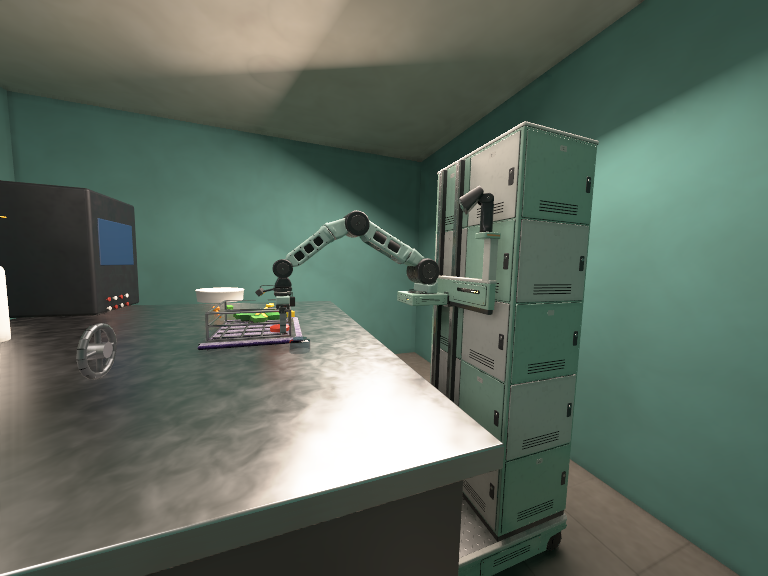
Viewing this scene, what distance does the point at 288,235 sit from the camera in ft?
10.298

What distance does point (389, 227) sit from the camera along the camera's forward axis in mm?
3556

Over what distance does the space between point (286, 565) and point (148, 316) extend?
5.397ft

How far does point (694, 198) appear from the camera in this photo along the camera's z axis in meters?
1.221

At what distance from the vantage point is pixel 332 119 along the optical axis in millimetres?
2607

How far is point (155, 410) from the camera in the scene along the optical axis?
58.8 cm

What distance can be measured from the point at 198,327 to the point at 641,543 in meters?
2.279

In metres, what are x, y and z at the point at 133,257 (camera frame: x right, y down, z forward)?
(-1.755, -0.214, 1.904)

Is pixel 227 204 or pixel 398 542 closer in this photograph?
pixel 398 542

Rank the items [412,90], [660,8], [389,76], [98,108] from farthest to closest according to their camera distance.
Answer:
[98,108], [412,90], [389,76], [660,8]

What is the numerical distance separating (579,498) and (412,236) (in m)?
2.953

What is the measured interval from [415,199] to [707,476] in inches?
131.07

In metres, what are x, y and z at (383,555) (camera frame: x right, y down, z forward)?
(-0.001, 0.485, 0.493)

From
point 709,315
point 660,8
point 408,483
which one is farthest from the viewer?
point 660,8

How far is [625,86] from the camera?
146.4 cm

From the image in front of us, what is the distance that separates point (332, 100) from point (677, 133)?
2256mm

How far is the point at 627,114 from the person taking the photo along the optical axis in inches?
57.34

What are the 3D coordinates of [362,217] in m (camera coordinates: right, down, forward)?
(-0.086, -0.283, 1.091)

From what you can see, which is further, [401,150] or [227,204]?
[401,150]

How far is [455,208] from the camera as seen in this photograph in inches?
48.43

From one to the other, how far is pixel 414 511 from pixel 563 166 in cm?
115.3

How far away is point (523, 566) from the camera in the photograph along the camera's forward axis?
1.121m

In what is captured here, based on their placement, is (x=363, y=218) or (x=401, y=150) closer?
(x=363, y=218)
